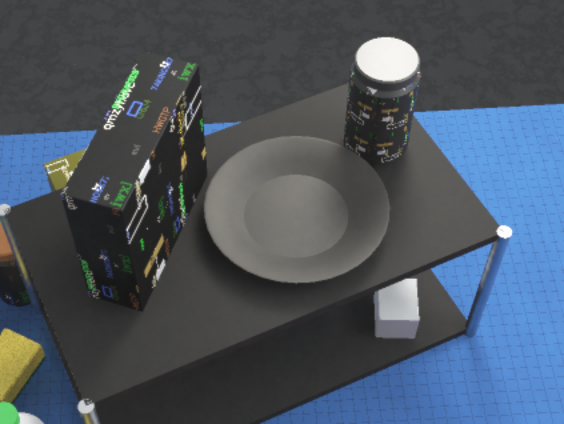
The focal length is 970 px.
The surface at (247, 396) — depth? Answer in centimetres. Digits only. 114.7
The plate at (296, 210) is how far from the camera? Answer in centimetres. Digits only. 106.4
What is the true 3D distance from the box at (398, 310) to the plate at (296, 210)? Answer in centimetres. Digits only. 20.4
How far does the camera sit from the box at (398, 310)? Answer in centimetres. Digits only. 117.3
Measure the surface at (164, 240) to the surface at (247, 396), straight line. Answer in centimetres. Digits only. 25.5
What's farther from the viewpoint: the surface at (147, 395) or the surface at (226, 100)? surface at (226, 100)
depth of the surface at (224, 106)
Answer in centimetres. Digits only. 273.5
